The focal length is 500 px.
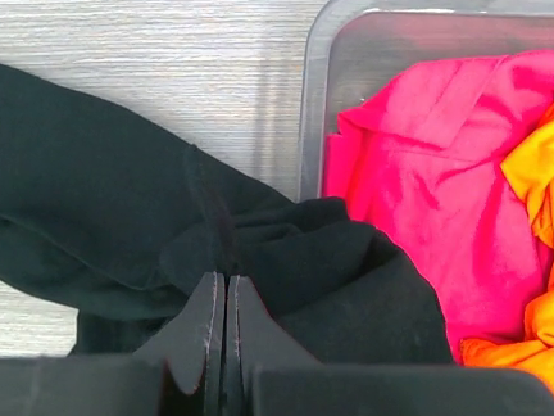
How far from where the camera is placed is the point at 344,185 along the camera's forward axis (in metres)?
0.343

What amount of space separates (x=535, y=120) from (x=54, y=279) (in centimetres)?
33.5

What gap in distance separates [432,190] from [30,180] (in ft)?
0.899

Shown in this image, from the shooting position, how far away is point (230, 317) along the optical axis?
10.8 centimetres

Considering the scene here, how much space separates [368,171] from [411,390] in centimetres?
31.2

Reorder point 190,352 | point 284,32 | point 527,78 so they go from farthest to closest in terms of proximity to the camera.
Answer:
point 284,32 > point 527,78 > point 190,352

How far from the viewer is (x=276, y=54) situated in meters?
0.370

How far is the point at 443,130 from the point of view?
33.3 centimetres

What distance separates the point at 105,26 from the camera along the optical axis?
36.8 cm

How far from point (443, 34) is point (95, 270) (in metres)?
0.256

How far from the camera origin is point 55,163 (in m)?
0.341

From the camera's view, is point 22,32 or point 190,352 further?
point 22,32

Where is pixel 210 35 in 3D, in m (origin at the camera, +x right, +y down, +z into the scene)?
(-0.049, -0.126, 0.369)

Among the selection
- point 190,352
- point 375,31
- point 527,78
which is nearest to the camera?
point 190,352

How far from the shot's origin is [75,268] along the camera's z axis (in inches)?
12.77

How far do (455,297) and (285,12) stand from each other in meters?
0.233

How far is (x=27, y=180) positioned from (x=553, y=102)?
35.7 centimetres

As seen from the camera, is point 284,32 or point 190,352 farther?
point 284,32

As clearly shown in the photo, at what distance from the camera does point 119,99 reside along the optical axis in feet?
1.198

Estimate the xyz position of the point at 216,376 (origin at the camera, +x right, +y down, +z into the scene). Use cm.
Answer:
(-1.0, 2.7, 7.8)

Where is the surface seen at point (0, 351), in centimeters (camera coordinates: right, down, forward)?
(-20.6, 10.7, 35.4)

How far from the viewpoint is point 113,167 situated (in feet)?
1.118

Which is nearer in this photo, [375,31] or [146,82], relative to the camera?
[375,31]
